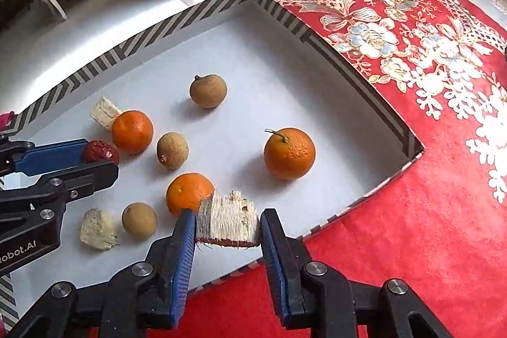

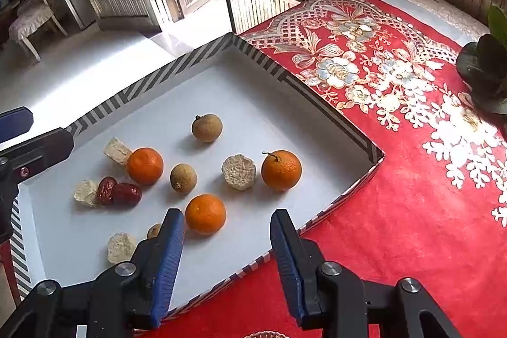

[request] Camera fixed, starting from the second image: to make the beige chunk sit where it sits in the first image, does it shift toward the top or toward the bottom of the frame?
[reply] toward the bottom
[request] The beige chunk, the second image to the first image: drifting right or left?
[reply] left
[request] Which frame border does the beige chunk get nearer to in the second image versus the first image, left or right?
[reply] right
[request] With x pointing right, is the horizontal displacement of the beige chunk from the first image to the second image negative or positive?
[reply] positive
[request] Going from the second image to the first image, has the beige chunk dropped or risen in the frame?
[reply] dropped
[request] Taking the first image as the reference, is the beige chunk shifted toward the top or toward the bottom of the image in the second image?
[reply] toward the top
